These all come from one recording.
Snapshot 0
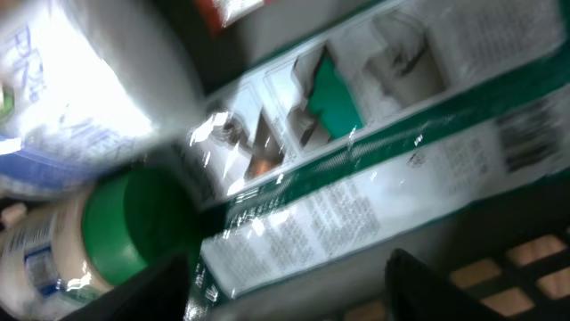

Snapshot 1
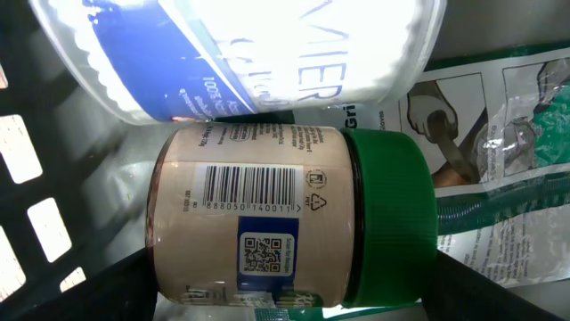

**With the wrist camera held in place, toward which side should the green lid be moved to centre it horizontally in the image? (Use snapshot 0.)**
Right.

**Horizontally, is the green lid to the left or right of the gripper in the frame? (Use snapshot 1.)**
Right.

